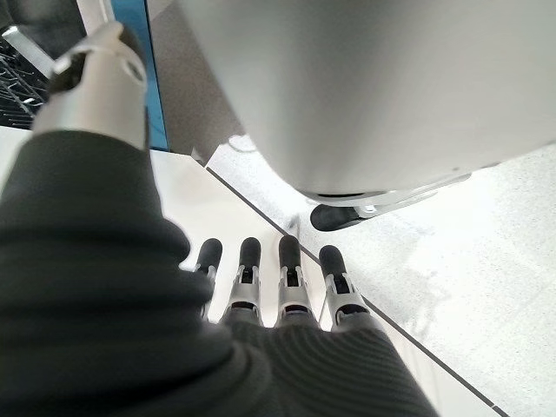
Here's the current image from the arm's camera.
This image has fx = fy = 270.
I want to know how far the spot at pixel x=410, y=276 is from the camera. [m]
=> Estimated at 0.55m.
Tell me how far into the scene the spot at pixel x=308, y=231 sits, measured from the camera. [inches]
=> Estimated at 23in.
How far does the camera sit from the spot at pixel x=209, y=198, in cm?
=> It's about 44cm away.
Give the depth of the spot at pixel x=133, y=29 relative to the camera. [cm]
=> Roughly 33cm.
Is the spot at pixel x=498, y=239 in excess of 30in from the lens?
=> Nope
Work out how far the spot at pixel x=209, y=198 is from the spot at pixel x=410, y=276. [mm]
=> About 430mm, straight-line.
